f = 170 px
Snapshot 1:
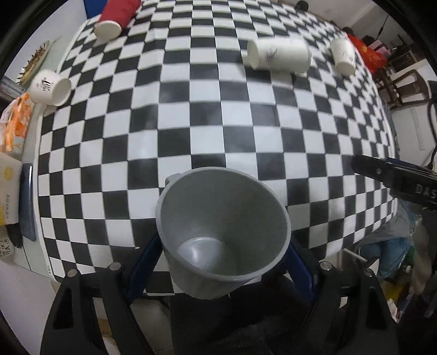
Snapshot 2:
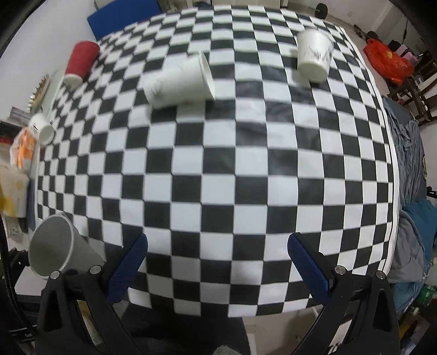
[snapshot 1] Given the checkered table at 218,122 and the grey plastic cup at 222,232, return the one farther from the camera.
The checkered table is the more distant one.

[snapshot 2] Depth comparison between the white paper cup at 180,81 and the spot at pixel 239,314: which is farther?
Looks like the spot at pixel 239,314.

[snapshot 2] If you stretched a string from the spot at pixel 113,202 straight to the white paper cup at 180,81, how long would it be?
Straight line: 21 cm.

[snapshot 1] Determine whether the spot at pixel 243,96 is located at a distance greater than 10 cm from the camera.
Yes.

